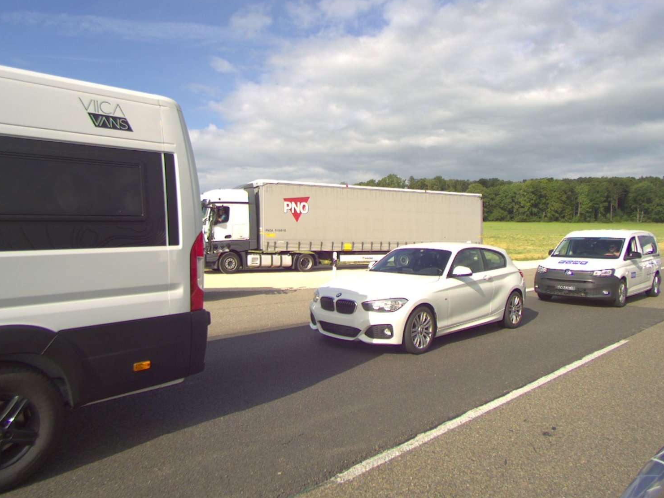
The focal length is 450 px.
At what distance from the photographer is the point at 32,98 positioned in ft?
8.68

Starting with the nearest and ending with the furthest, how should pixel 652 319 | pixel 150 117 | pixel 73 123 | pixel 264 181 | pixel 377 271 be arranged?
1. pixel 73 123
2. pixel 150 117
3. pixel 377 271
4. pixel 652 319
5. pixel 264 181

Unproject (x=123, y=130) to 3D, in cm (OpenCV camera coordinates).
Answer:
(-145, -79, 301)

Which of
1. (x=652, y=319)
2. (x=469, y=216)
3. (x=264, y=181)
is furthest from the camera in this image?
(x=469, y=216)

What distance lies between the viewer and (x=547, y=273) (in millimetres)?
10814

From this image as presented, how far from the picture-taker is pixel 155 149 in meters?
3.13

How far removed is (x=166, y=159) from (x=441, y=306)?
13.9ft

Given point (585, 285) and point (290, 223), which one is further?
point (290, 223)

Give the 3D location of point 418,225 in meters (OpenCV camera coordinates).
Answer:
(4.59, -1.19, 24.04)

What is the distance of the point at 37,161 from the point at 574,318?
8956 millimetres

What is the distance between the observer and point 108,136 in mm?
2932

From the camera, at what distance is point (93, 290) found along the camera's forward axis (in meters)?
2.82

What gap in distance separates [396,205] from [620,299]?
1378cm

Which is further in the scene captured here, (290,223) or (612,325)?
(290,223)

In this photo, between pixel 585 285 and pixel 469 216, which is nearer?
pixel 585 285

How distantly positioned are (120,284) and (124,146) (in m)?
0.92

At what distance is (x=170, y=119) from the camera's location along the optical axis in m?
3.25

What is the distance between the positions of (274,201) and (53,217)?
1761cm

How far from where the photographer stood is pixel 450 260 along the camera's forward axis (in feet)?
21.9

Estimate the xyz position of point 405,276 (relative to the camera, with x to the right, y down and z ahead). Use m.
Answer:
(1.02, 0.37, 6.34)

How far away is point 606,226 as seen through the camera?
12251 millimetres

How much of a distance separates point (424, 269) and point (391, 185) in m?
17.0

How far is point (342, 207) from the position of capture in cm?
2182
